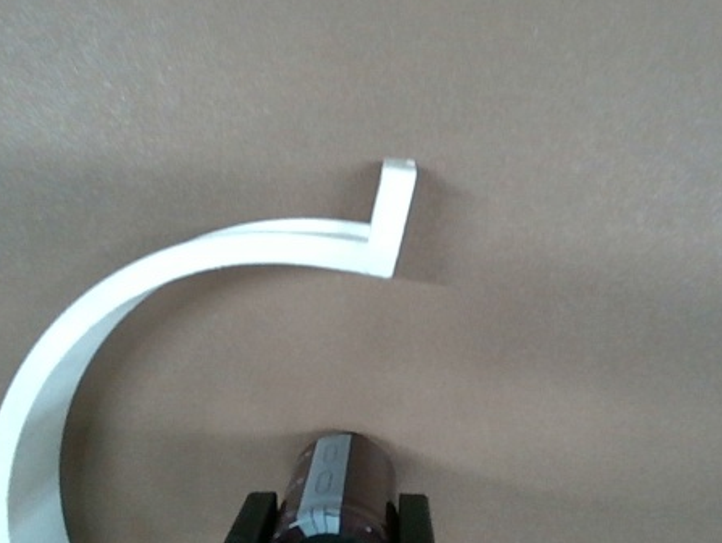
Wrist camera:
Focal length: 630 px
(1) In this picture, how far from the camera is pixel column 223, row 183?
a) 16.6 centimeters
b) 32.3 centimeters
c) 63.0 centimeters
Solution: a) 16.6 centimeters
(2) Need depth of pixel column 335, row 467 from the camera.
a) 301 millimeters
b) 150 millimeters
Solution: b) 150 millimeters
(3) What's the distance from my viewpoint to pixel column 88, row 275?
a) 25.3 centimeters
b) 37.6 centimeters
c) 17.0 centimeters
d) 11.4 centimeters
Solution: c) 17.0 centimeters
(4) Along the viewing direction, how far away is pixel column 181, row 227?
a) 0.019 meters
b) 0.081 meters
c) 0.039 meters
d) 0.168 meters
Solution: d) 0.168 meters
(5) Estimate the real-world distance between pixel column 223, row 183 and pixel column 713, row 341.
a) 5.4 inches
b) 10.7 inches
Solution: a) 5.4 inches
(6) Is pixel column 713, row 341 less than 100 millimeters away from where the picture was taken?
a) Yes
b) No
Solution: b) No
